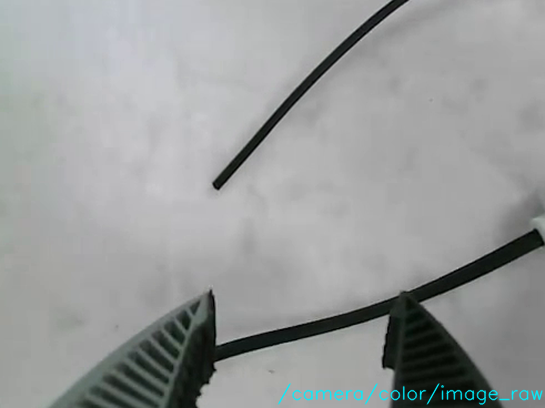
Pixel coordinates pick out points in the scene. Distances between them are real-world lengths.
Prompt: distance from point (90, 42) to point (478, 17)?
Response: About 12 centimeters.

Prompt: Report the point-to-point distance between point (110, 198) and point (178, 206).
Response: About 2 centimeters.

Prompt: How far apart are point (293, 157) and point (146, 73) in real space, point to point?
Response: About 6 centimeters.

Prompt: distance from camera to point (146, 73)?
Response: About 16 centimeters.

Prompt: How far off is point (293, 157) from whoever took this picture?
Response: About 16 centimeters.

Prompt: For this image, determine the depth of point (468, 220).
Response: About 15 centimeters.

